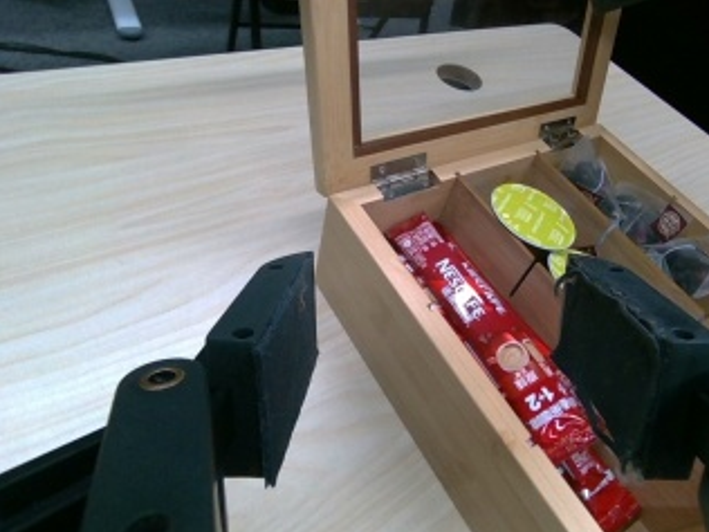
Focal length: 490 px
Along the camera's viewing axis, pixel (x=409, y=221) is 28.0 cm out.
As the crow flies, pixel (x=225, y=268) to pixel (x=409, y=221) is 11.6 cm.
In terms of distance to the camera, between pixel (x=663, y=393) and pixel (x=494, y=75) the larger belongs to pixel (x=494, y=75).
The range from the camera to pixel (x=420, y=389) is 22.9 cm.
Pixel (x=398, y=375) appears at a camera distance of 24.6 cm.
Pixel (x=225, y=268) appears at a camera distance of 30.5 cm.
The estimated depth of pixel (x=86, y=156) from the camera is 34.4 cm.
